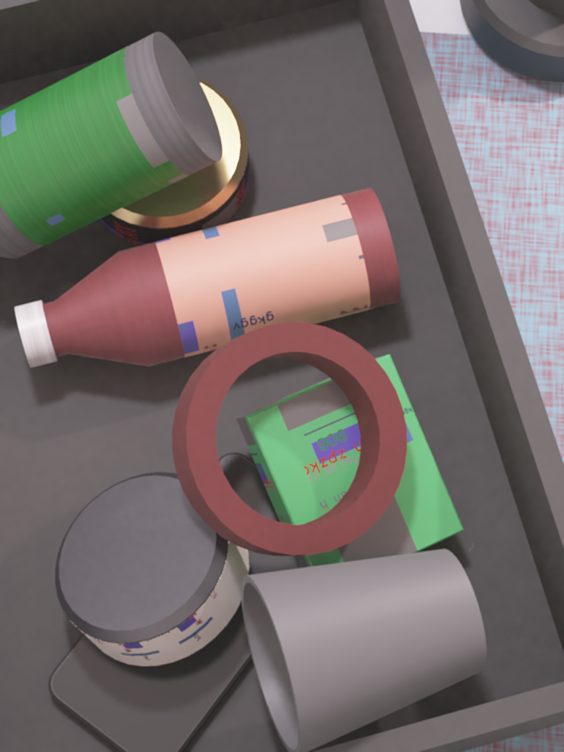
**Question:** Could you check if the bottle at column 222, row 285 is closer to the camera than 200 cm? (yes/no)
**Answer:** Yes

**Question:** From the camera, how far is the spot at pixel column 25, row 330?
**Answer:** 81.7 cm

**Question:** From where this photo was taken, how far away is the can at column 147, row 573?
**Answer:** 77.2 cm

**Question:** Which of these two is further from the camera: the spot at pixel column 312, row 106, the spot at pixel column 381, row 687?
**Answer:** The spot at pixel column 312, row 106

